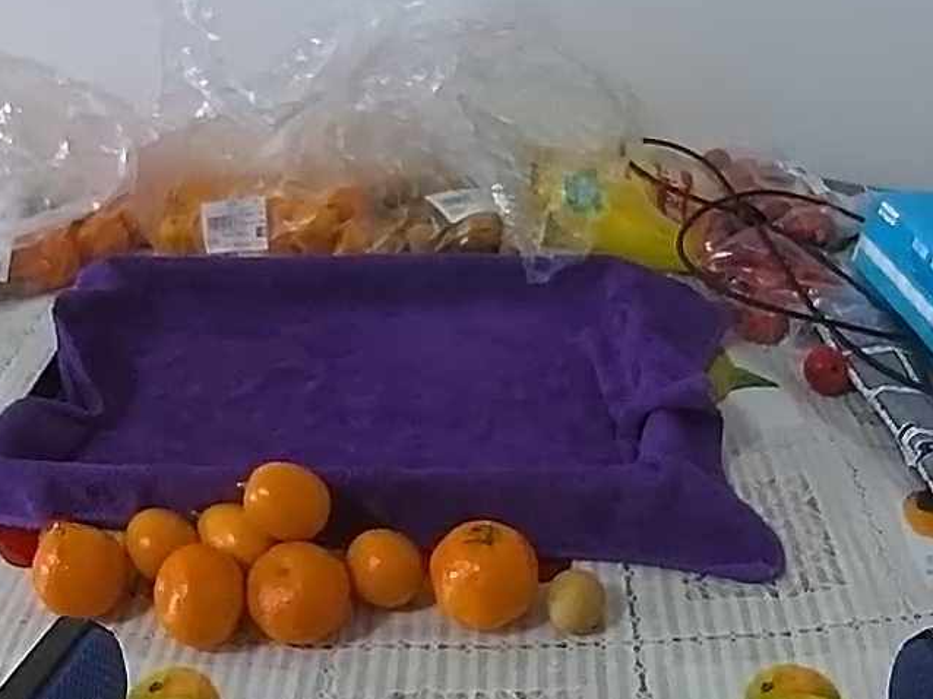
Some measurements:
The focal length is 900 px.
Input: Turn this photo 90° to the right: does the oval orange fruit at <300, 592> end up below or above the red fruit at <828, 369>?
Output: above
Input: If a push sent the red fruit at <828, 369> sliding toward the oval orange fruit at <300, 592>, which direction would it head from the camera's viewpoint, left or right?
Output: left
